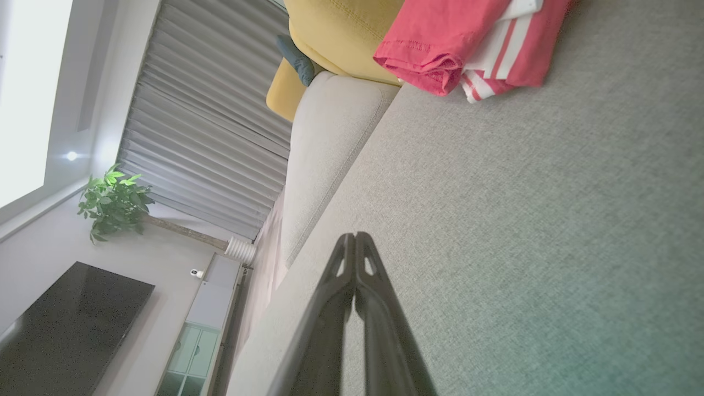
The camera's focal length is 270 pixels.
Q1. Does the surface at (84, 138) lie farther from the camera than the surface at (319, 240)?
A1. yes

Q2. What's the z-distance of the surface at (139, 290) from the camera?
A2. Measured from the camera, the surface at (139, 290) is 256 cm away.

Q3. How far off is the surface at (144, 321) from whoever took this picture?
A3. Along the camera's viewing axis, the surface at (144, 321) is 241 cm out.

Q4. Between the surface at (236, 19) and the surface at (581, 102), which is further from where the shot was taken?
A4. Depth comparison of the surface at (581, 102) and the surface at (236, 19): the farther is the surface at (236, 19).

